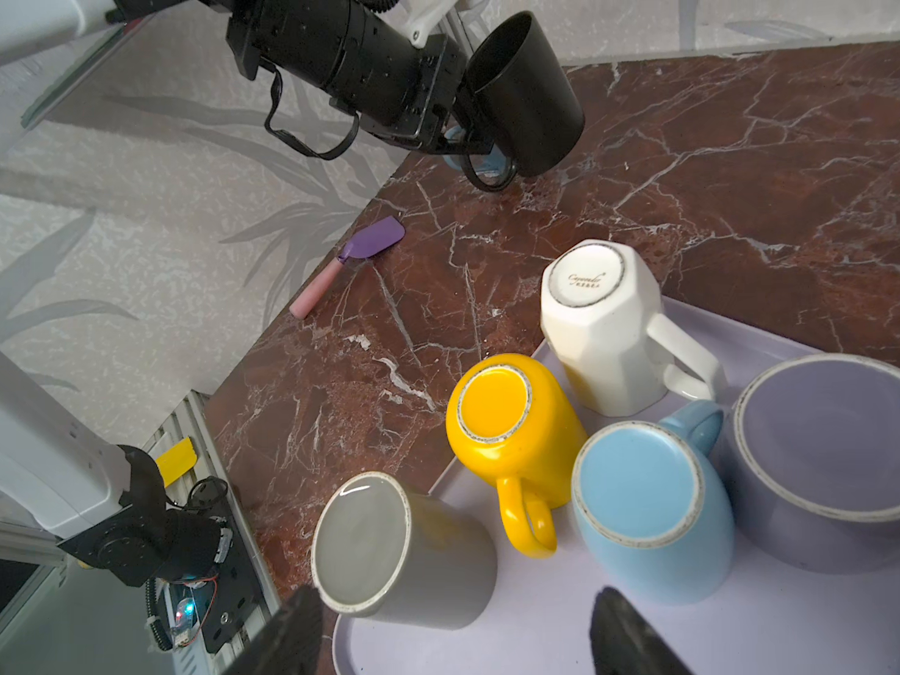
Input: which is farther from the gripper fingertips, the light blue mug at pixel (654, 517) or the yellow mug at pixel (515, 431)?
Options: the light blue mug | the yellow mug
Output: the yellow mug
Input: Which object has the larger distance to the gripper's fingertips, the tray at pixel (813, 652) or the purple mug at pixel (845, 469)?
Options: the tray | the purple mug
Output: the tray
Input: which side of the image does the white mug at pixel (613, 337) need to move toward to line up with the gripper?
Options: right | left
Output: left
